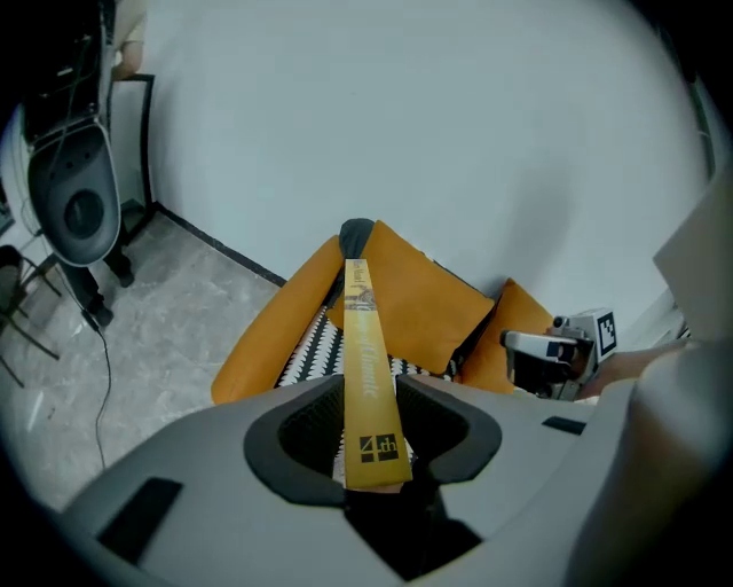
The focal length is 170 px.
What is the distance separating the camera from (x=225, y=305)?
2.389 ft

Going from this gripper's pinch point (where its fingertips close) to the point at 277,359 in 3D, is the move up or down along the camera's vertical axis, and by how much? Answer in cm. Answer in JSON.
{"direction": "down", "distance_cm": 7.7}

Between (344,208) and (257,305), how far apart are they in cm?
65.9

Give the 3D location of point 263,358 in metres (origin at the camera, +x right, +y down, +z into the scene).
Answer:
(-0.192, 0.121, 0.283)

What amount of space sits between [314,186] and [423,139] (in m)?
0.41

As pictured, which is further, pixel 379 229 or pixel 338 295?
pixel 338 295

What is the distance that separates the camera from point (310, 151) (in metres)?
0.49

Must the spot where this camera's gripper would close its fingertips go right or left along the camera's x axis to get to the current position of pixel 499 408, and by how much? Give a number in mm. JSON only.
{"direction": "right", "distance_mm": 47}

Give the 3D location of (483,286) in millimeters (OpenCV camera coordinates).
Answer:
(536, -33, 709)

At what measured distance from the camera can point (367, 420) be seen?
9.5 centimetres

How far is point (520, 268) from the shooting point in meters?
0.61

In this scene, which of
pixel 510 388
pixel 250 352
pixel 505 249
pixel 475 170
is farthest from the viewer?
pixel 510 388

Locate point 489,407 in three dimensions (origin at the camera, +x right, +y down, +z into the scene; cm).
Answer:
(5.2, 4.9, 5.6)

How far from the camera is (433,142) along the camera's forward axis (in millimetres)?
415

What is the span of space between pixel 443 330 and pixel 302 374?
18.09 inches

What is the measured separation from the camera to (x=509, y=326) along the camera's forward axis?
592 millimetres

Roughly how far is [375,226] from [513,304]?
0.65 metres

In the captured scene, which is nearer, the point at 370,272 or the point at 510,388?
the point at 370,272

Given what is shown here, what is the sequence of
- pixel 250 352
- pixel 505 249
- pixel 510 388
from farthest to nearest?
1. pixel 510 388
2. pixel 505 249
3. pixel 250 352

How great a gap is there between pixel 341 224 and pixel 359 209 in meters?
0.09

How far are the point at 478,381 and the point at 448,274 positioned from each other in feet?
1.68

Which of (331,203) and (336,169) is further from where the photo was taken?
(331,203)

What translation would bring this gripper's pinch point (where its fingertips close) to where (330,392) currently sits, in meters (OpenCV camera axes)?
(-0.029, 0.004, -0.019)

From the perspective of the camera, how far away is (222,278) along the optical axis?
796 mm

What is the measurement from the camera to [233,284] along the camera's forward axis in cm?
80.9

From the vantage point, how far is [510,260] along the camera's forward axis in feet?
1.98

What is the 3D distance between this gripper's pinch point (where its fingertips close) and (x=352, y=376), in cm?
1.9
